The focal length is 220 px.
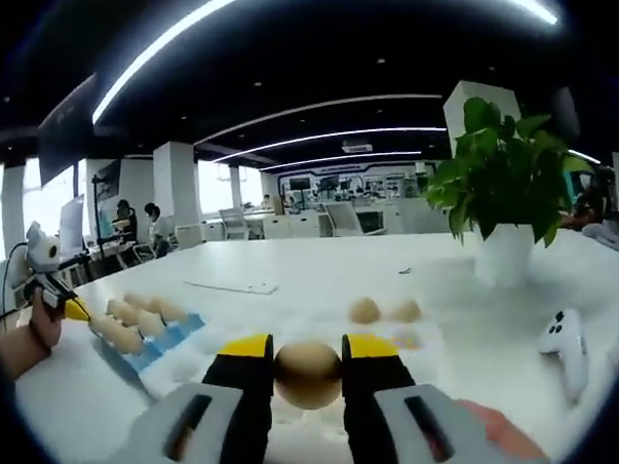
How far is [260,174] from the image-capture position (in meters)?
5.415

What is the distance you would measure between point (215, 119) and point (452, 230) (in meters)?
4.235

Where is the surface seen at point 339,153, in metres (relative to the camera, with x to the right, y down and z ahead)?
(0.734, -1.939, 5.068)

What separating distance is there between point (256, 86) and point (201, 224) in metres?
2.404

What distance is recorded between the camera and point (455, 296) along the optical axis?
1.010 feet

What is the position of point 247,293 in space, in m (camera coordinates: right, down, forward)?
(-0.132, 0.130, 0.437)

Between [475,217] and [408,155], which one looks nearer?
[475,217]

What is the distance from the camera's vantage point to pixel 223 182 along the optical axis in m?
5.355

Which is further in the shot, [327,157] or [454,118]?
[327,157]

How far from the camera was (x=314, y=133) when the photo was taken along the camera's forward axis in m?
4.664

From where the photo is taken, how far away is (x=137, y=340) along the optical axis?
0.587 feet

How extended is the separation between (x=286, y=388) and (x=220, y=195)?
18.985 feet

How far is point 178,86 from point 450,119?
13.549 ft

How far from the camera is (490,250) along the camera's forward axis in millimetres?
292

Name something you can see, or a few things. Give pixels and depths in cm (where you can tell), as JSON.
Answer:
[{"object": "white round table", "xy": [284, 272], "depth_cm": 55.6}, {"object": "potted green plant", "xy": [507, 213]}, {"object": "tan egg", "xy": [308, 373], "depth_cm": 8.6}, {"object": "white game controller", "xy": [566, 336]}]

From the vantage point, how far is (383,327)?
0.732ft

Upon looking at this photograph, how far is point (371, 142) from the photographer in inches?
194.83

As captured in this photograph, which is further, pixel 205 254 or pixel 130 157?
pixel 130 157
